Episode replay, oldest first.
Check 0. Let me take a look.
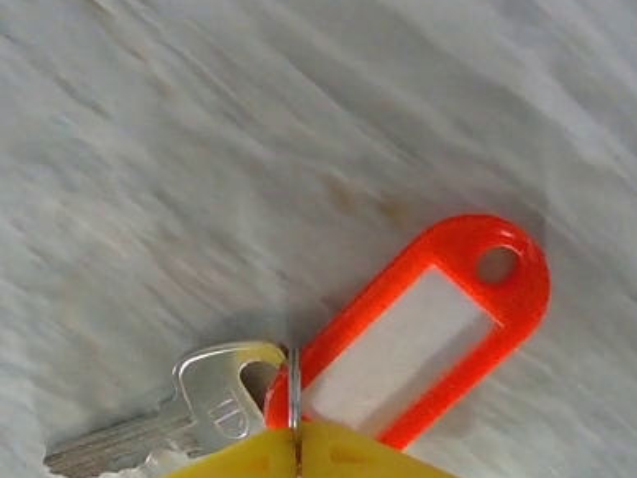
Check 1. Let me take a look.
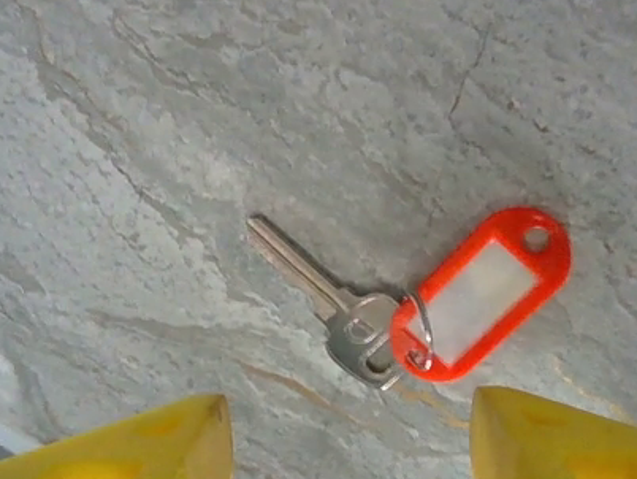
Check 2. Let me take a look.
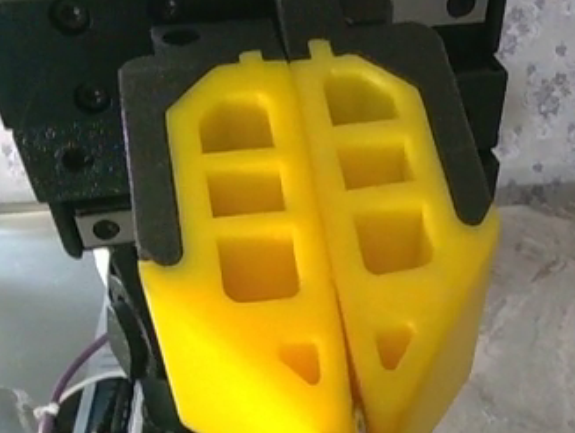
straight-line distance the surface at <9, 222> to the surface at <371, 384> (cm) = 68.7
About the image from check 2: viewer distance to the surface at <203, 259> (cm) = 9.3
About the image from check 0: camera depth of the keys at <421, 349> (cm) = 9.6
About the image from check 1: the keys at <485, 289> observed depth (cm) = 13.9
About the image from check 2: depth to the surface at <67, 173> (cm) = 14.2
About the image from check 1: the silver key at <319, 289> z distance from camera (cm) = 15.4
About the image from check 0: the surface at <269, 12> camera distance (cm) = 8.9
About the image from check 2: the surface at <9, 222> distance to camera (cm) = 71.0
